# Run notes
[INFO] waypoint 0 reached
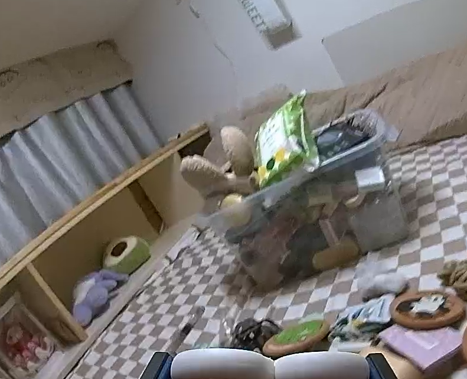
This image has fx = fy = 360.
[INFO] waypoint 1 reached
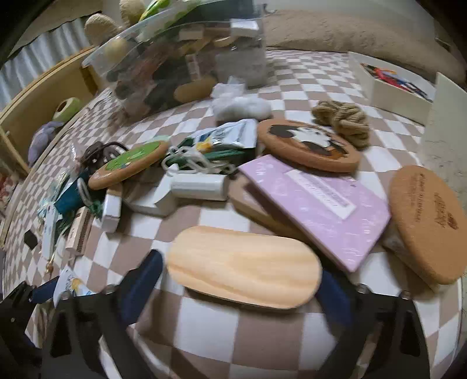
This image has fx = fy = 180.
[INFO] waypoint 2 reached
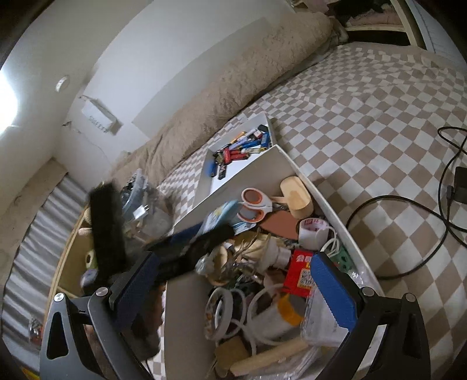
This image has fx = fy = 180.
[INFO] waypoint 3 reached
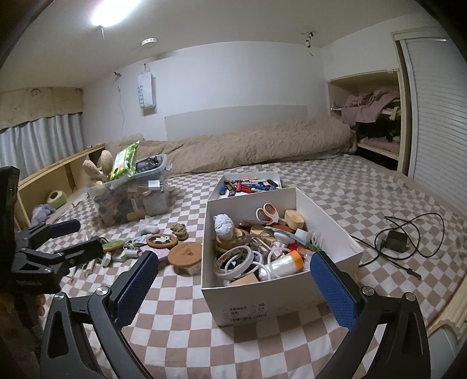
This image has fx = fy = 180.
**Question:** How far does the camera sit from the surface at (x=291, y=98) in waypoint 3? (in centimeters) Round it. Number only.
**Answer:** 124

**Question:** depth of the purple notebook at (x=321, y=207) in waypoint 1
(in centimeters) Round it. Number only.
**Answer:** 9

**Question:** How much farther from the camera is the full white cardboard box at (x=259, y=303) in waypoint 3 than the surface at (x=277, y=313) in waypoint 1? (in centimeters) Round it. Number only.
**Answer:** 15

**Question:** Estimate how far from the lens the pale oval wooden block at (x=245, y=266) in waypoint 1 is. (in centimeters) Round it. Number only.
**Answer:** 9

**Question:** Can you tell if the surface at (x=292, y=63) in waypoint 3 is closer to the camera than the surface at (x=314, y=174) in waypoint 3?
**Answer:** no

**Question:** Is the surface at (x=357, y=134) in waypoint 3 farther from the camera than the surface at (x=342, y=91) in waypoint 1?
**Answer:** yes

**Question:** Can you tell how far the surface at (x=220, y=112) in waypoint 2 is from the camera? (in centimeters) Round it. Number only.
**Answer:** 80

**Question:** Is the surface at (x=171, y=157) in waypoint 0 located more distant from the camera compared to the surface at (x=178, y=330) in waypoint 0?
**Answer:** yes

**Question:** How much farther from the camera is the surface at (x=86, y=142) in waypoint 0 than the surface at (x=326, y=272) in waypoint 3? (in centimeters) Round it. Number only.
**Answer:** 132

